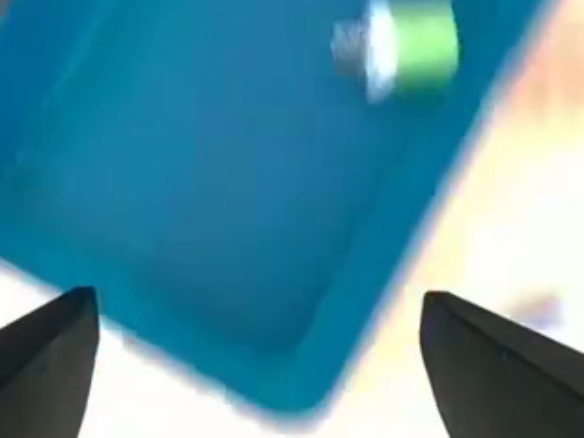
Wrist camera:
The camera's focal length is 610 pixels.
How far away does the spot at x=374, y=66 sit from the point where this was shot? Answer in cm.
29.0 cm
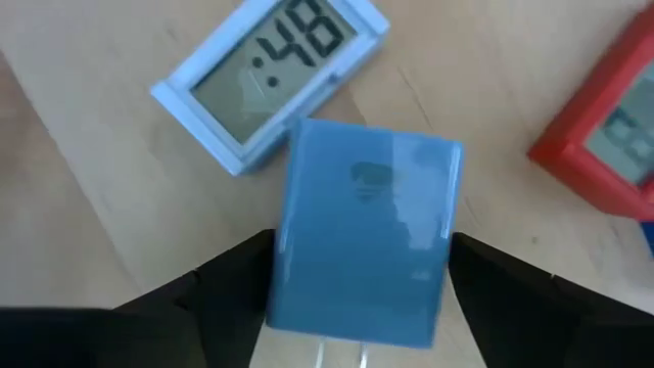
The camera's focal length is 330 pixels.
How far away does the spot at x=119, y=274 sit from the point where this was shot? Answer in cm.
10.9 cm
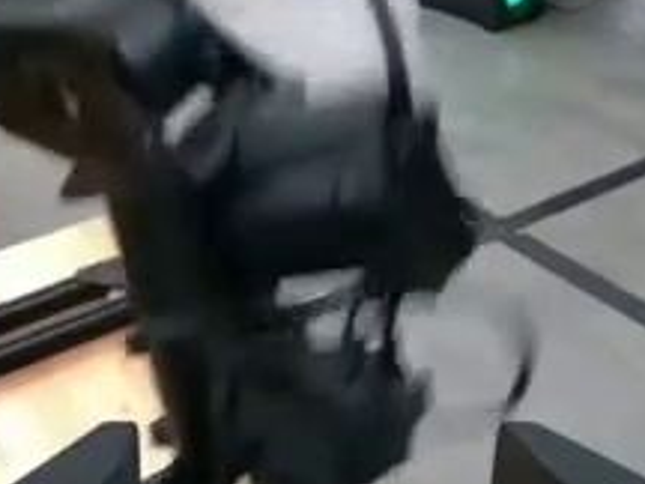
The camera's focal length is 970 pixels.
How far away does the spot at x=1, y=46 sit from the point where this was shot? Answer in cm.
35.7 cm
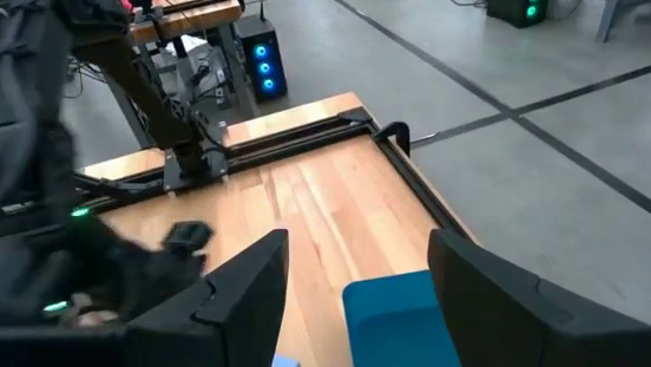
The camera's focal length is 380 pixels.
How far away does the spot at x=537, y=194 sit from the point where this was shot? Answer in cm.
176.7 cm
